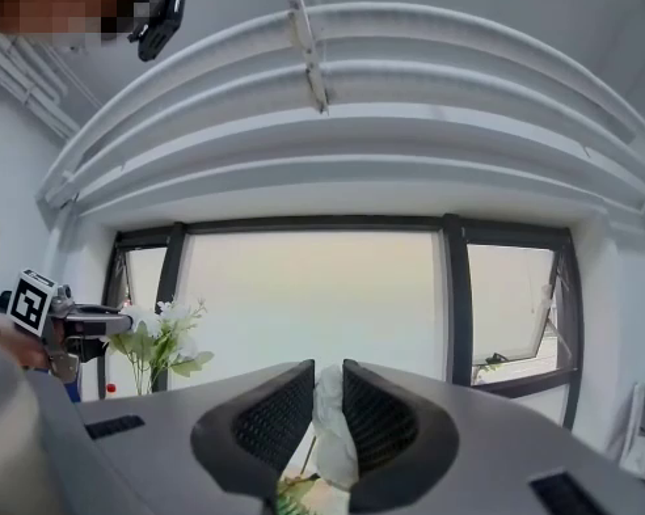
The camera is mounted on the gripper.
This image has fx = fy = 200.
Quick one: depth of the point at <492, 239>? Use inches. Close to 32.2 inches.
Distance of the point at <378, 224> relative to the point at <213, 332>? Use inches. I get 42.3 inches.
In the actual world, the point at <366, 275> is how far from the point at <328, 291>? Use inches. About 8.0 inches apart.
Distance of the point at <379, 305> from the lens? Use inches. The point at <379, 305> sits about 35.6 inches away.
